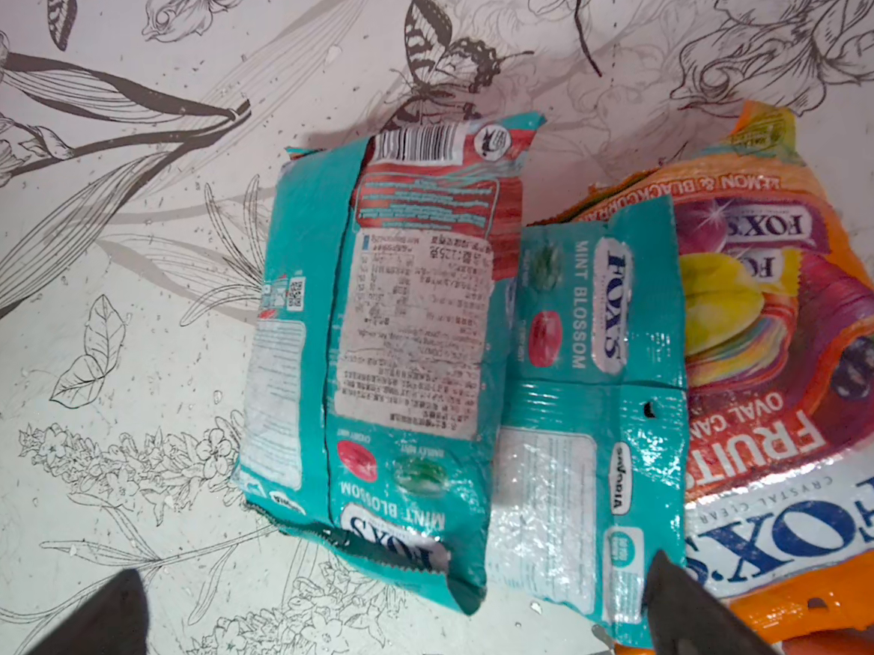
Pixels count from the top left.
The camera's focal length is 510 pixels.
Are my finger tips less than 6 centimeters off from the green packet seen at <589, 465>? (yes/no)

no

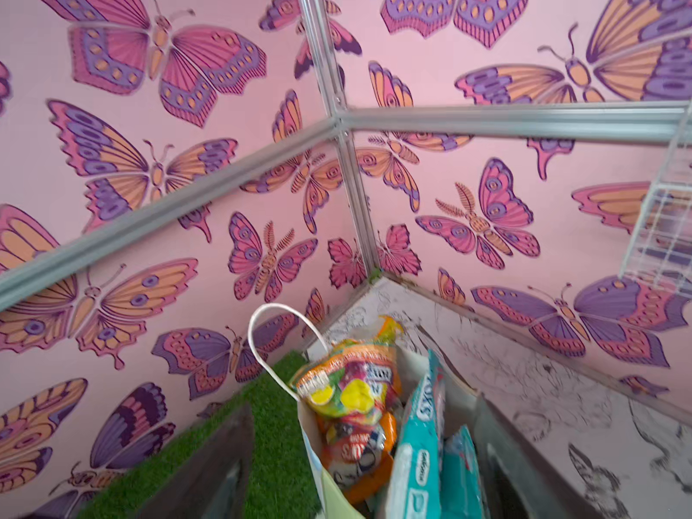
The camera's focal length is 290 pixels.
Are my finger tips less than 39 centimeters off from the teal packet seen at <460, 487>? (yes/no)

yes

